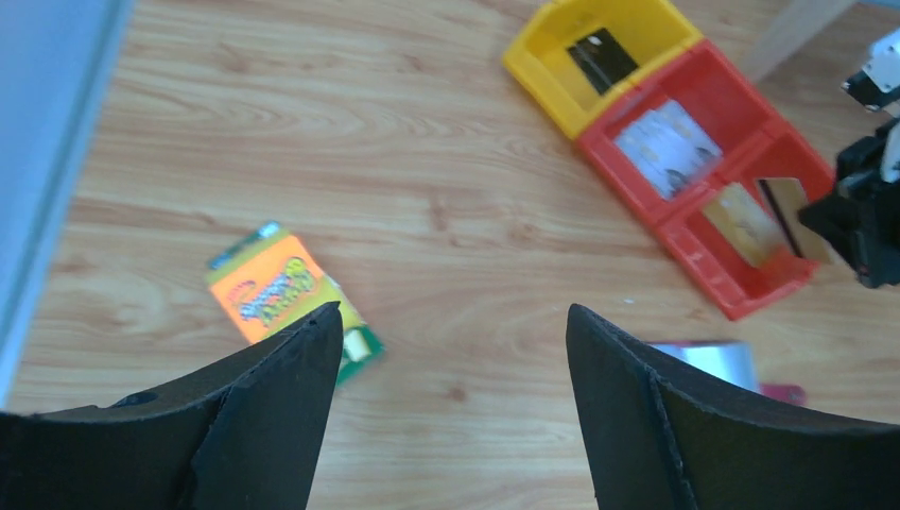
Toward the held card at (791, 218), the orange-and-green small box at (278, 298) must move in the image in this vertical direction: up.
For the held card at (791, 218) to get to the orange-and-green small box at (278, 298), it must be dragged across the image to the left.
